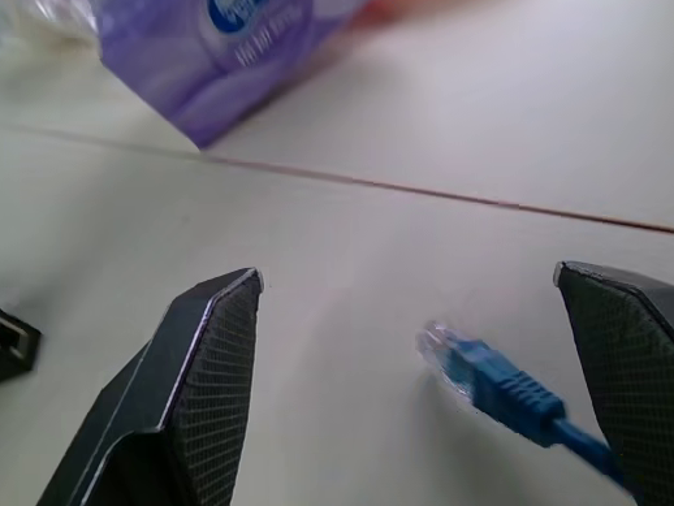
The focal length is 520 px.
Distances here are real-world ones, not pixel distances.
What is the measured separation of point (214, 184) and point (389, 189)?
94mm

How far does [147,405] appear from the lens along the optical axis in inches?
2.39

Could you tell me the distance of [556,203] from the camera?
15.7 cm

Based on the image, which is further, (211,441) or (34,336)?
(34,336)

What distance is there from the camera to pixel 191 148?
277mm

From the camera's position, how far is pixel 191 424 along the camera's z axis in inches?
2.51

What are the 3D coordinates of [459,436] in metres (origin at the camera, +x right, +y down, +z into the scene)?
(0.029, 0.044, 0.120)

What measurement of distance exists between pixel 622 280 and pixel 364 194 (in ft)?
0.399

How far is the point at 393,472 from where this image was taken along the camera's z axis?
4.71 inches

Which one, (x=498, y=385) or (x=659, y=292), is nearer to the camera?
(x=659, y=292)

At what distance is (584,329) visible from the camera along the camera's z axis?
0.091 m

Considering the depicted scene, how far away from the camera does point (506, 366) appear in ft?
0.345

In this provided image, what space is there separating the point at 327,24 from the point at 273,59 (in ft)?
0.108

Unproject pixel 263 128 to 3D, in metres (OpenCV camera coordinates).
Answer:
(-0.038, -0.064, 0.267)

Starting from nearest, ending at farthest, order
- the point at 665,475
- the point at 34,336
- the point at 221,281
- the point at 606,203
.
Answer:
the point at 665,475 < the point at 221,281 < the point at 606,203 < the point at 34,336

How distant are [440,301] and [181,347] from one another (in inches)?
3.71

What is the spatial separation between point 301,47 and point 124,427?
0.801ft

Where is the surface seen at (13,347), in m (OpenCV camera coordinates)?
(-0.122, 0.036, 0.194)

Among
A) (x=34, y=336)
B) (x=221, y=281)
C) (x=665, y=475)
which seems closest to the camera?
(x=665, y=475)

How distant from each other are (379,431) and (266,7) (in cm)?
20.8

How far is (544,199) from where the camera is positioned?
159 millimetres

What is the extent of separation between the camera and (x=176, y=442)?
0.197 feet

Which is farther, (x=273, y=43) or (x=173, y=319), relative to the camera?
(x=273, y=43)
